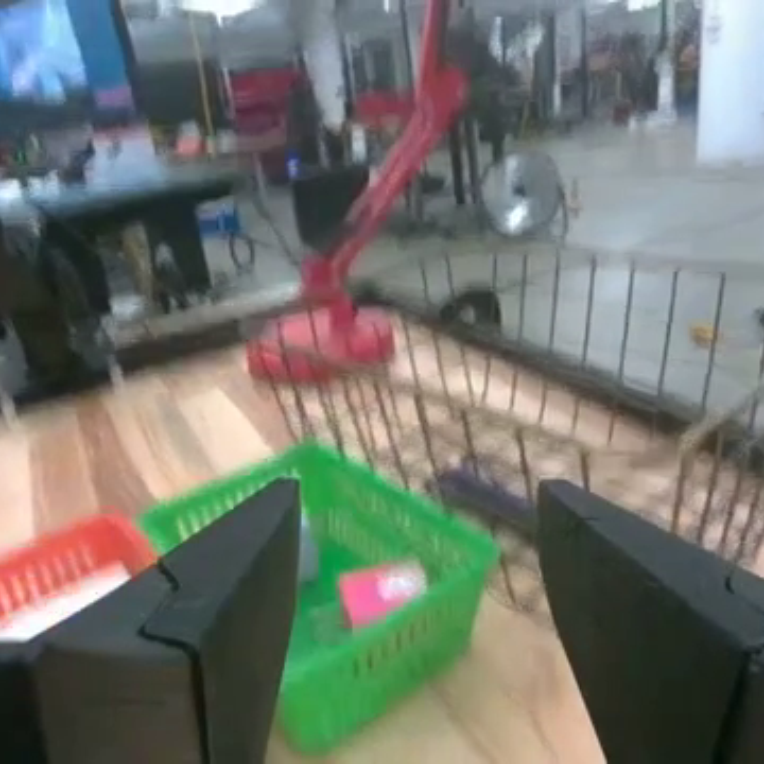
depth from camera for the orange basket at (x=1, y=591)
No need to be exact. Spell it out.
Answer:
thirty-three centimetres
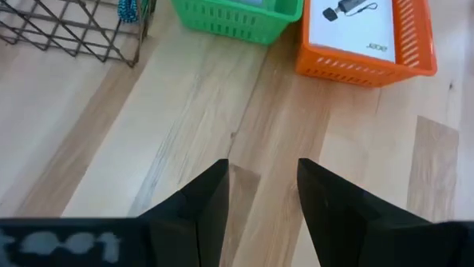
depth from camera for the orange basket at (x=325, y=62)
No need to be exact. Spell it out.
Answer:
twenty-two centimetres
